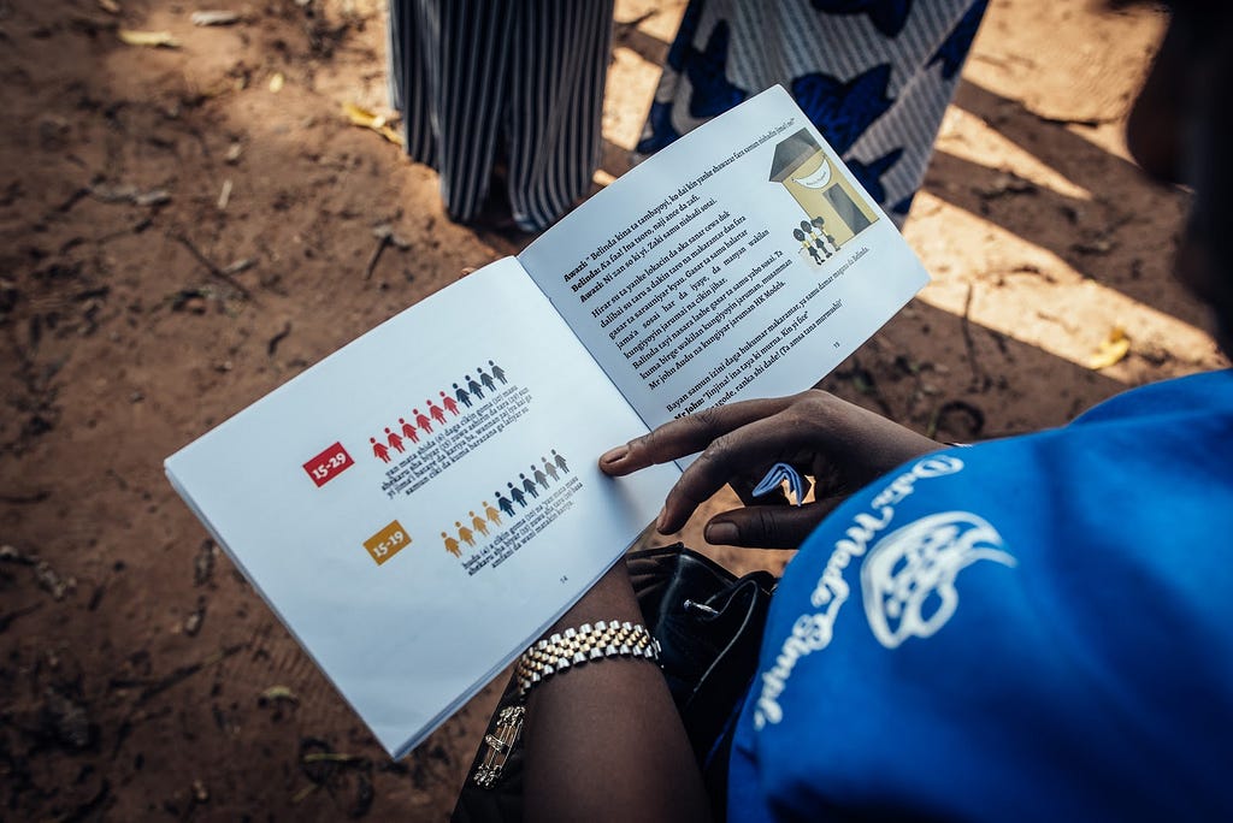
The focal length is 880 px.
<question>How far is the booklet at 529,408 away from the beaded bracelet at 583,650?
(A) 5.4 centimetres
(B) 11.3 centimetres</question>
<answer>(B) 11.3 centimetres</answer>
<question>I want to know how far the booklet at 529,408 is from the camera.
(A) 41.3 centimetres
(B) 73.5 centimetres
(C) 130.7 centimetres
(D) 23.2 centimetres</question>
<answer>(A) 41.3 centimetres</answer>
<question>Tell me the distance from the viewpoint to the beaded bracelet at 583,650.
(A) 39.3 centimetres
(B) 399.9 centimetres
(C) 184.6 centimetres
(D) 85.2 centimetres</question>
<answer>(A) 39.3 centimetres</answer>
